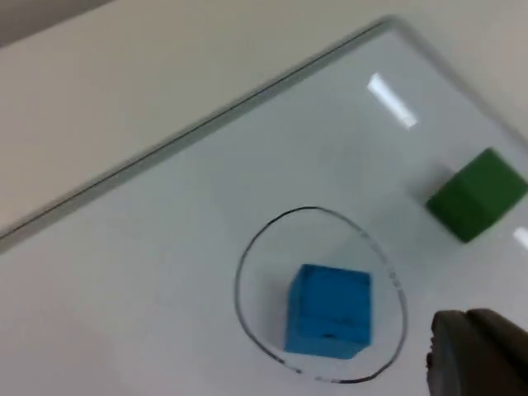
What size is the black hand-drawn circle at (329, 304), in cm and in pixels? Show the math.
Physical size: about 14.0 cm
Opposite edges: (254, 236), (392, 362)
Size in pixels = sqrt((392 - 254)^2 + (362 - 236)^2) = 187 px
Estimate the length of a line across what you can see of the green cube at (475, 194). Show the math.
Physical size: about 4.7 cm
Opposite edges: (456, 173), (499, 219)
Size in pixels = sqrt((499 - 456)^2 + (219 - 173)^2) = 63 px
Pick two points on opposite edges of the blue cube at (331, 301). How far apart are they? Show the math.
Physical size: about 6.4 cm
Opposite edges: (325, 356), (335, 268)
Size in pixels = sqrt((335 - 325)^2 + (356 - 268)^2) = 89 px
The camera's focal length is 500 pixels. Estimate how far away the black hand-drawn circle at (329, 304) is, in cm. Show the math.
Distance = focal length * physical size / size in pixels = 500 * 14.0 / 187 = 37.4 cm
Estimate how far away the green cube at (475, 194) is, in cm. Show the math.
Distance = focal length * physical size / size in pixels = 500 * 4.7 / 63 = 37.3 cm
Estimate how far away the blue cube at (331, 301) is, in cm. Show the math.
Distance = focal length * physical size / size in pixels = 500 * 6.4 / 89 = 36.0 cm
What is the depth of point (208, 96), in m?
0.463
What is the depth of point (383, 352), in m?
0.378
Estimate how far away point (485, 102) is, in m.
0.509
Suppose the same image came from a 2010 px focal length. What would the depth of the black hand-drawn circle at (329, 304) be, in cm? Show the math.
Distance = focal length * physical size / size in pixels = 2010 * 14.0 / 187 = 150.5 cm
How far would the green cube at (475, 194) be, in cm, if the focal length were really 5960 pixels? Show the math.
Distance = focal length * physical size / size in pixels = 5960 * 4.7 / 63 = 444.6 cm
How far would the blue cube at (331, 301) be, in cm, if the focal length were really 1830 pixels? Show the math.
Distance = focal length * physical size / size in pixels = 1830 * 6.4 / 89 = 131.6 cm
